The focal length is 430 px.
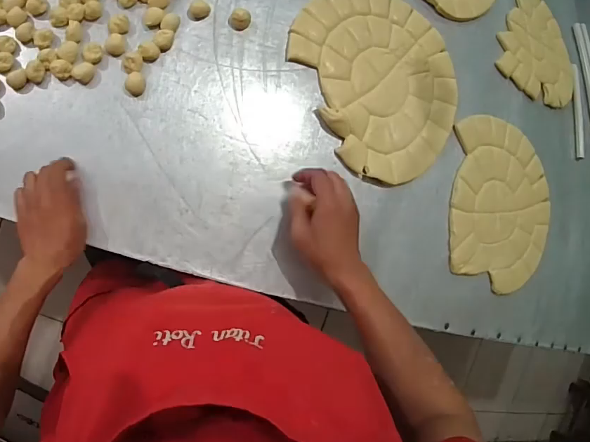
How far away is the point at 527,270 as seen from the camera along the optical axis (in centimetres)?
75.2

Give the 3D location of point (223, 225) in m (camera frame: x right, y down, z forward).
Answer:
(-0.099, 0.006, 0.595)

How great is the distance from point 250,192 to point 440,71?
0.396 meters

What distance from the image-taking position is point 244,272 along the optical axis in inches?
23.75

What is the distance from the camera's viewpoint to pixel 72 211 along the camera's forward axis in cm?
49.0

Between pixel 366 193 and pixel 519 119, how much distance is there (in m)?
0.379

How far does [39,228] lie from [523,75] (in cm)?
87.8

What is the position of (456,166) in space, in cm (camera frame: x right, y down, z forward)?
(28.2, -8.4, 70.2)

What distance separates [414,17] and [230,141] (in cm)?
40.6

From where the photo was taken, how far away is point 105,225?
54.7cm

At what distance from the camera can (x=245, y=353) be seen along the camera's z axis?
1.088 feet

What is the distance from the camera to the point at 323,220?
1.773ft

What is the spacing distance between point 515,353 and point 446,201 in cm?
143.2

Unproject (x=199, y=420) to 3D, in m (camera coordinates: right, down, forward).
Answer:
(-0.055, 0.133, 0.261)

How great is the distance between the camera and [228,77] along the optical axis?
0.601m

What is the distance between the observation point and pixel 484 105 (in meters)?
0.736

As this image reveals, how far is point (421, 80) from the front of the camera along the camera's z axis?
678 millimetres
